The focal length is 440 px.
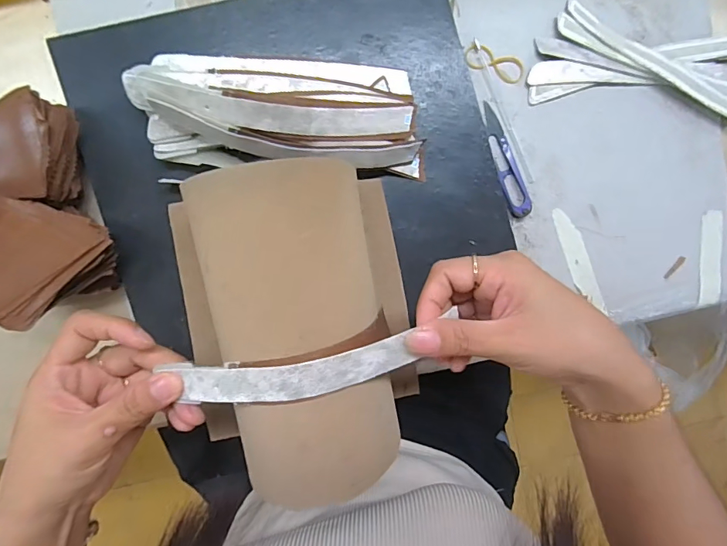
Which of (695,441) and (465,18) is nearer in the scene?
(465,18)

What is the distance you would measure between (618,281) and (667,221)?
69 millimetres

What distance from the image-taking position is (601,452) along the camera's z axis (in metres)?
0.273

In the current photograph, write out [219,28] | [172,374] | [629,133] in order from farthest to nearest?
1. [629,133]
2. [219,28]
3. [172,374]

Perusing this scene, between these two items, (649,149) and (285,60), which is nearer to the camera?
(285,60)

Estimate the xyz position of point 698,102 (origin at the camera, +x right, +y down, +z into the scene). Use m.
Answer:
(0.288, -0.146, 0.365)

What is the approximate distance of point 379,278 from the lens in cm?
32.8

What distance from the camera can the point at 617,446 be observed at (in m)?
0.262

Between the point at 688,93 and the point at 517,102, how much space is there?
0.146 metres

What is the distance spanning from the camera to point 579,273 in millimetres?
382

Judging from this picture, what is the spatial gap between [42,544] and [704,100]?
1.859 ft

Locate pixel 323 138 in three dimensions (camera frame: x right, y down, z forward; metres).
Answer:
(-0.028, -0.097, 0.316)

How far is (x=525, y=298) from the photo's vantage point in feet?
0.764

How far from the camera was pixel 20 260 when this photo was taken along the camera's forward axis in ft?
0.981

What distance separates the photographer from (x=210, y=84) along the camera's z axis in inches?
12.30

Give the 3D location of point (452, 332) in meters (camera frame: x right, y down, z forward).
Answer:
(0.048, 0.032, 0.231)

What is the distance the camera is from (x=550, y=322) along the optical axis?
22.8 cm

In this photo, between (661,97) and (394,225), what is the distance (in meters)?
0.265

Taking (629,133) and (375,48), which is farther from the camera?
(629,133)

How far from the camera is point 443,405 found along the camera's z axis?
18.54 inches

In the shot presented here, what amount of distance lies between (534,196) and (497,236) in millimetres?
58

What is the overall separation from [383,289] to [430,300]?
8.7 cm

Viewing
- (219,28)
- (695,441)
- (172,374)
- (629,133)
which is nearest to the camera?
(172,374)
